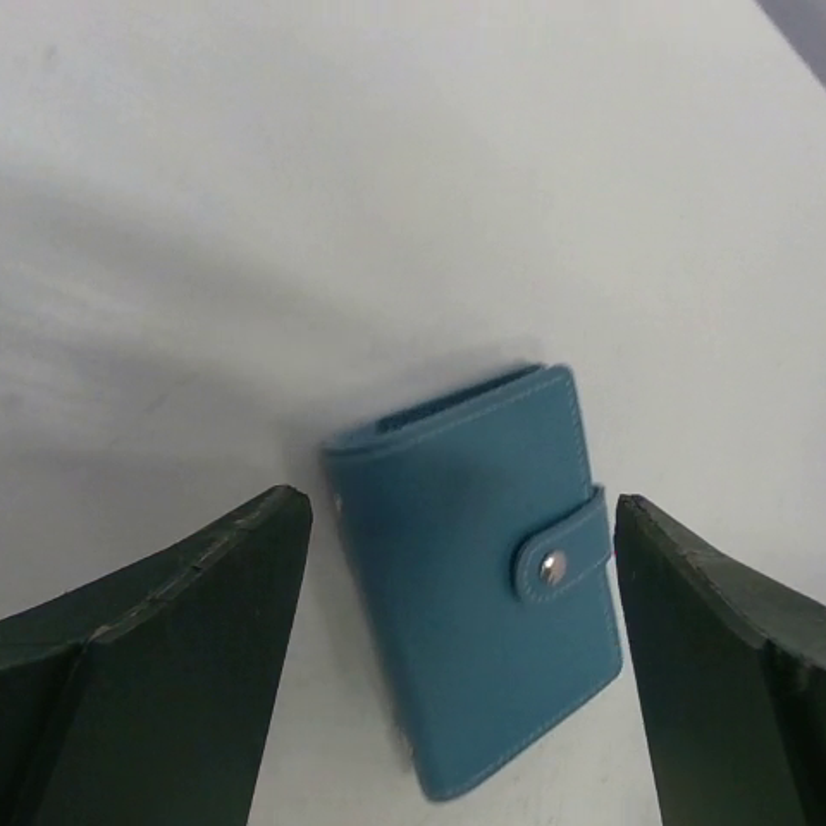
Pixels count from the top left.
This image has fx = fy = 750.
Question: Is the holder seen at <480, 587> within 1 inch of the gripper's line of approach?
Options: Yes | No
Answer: No

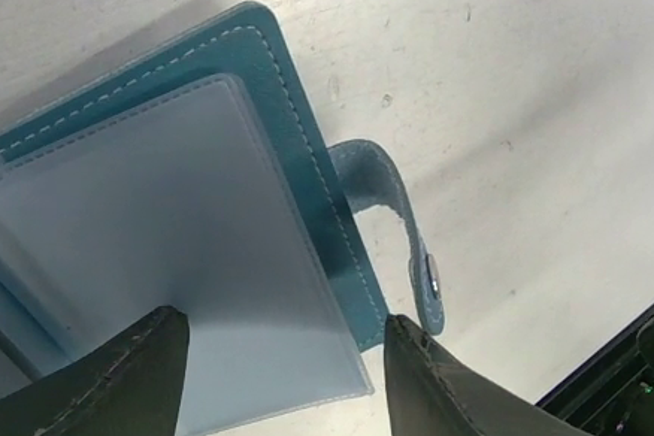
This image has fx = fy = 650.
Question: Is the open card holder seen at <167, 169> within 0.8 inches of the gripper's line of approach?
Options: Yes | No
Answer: No

